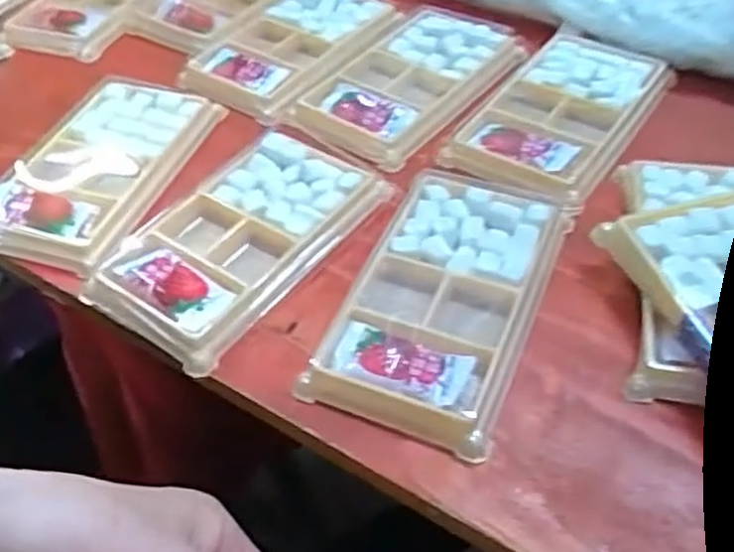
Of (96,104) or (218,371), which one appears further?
(96,104)

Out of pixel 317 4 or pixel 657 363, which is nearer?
pixel 657 363

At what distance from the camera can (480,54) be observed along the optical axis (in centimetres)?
44.0

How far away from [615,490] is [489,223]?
0.135 metres

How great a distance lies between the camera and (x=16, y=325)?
1.196m

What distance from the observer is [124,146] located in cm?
40.1

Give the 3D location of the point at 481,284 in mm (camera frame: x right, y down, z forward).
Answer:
(50, 4, 316)

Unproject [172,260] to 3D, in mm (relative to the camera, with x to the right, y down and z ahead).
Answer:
(-90, -7, 334)

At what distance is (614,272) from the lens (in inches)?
12.96

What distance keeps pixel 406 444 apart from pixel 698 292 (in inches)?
5.11

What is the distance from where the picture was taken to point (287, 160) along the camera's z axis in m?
0.375

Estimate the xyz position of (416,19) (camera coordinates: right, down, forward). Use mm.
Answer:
(32, -165, 467)

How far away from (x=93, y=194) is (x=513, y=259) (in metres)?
0.211

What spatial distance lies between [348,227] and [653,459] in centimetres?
16.8

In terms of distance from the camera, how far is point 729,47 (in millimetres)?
401

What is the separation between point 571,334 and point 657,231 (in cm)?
5.6

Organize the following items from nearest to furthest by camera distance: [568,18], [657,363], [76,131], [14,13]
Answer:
[657,363] → [76,131] → [568,18] → [14,13]

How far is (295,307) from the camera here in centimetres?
32.9

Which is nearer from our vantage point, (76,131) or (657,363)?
(657,363)

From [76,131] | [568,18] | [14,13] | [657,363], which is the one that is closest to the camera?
[657,363]

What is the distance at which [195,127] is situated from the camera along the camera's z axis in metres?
0.412

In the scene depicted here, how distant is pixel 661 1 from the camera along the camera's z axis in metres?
0.430

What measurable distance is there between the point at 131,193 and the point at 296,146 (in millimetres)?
87
